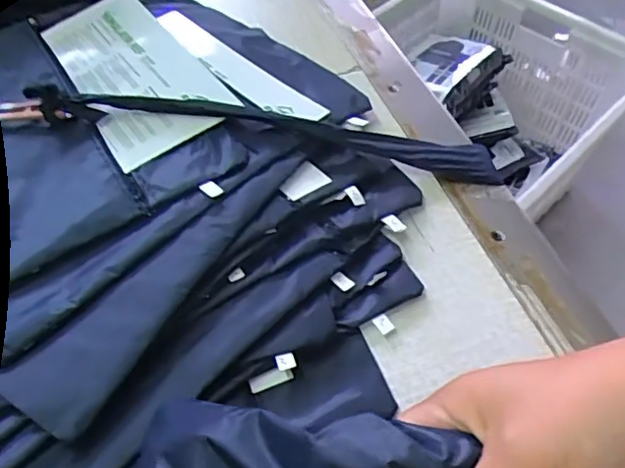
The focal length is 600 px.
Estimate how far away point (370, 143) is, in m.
0.463
